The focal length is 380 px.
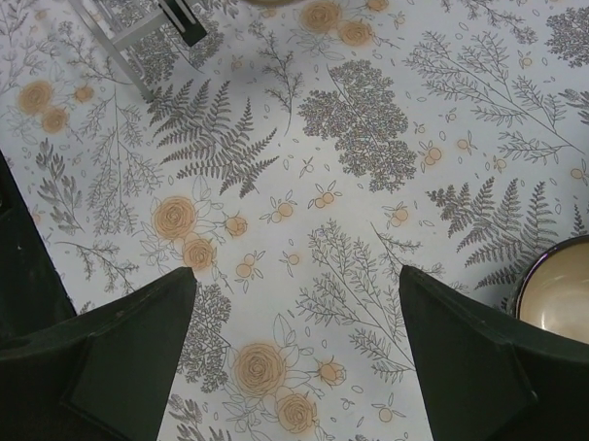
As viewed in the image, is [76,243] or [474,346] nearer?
[474,346]

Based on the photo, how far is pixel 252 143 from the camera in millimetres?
342

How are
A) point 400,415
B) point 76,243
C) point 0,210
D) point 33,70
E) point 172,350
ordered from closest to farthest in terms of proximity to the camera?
point 172,350, point 400,415, point 76,243, point 0,210, point 33,70

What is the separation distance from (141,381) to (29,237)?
1.068ft

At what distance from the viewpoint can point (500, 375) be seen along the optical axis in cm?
7.2

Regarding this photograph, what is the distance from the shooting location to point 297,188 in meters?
0.323

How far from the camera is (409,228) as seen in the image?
11.80 inches

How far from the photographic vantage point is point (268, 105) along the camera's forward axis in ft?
1.149

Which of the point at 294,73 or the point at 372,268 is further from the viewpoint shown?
the point at 294,73

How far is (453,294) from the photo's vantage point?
109 millimetres

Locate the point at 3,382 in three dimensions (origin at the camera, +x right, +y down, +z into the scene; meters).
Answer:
(-0.042, 0.023, 0.054)

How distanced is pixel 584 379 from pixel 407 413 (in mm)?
245

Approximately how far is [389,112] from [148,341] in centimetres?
28.7

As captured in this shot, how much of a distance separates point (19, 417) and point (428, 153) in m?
0.310

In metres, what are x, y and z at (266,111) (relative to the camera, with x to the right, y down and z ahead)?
(-0.025, -0.099, 0.349)

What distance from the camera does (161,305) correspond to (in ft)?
0.371

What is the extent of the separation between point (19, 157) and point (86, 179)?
82mm

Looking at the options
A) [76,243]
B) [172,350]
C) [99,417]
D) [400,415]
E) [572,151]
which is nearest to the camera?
[99,417]

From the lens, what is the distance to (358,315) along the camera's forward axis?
288mm

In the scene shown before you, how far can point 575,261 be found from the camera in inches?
9.33

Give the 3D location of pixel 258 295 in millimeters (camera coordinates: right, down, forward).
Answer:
(-29, 60, 303)

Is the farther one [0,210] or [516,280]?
[0,210]

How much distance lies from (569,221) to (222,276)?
0.272 m
